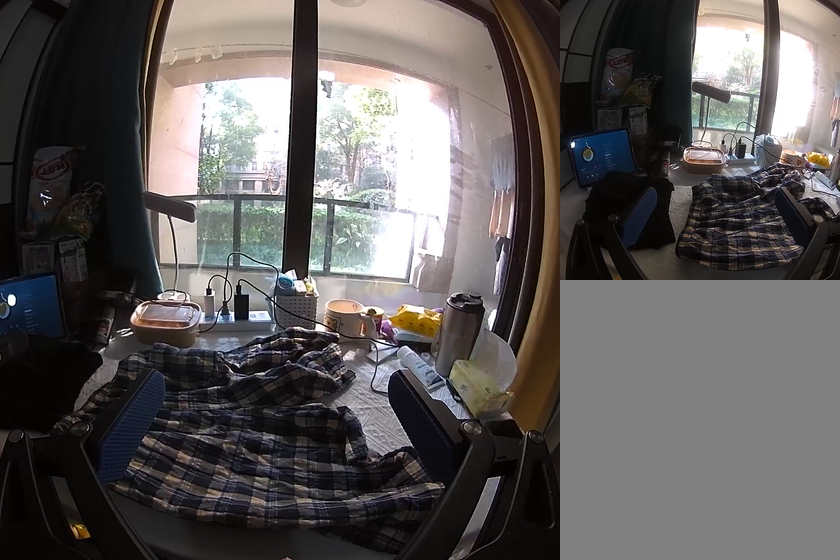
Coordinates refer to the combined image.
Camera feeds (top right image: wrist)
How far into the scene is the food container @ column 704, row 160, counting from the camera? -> 0.533 meters
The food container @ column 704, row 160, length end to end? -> 0.169 meters
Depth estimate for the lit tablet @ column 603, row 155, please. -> 0.359 meters
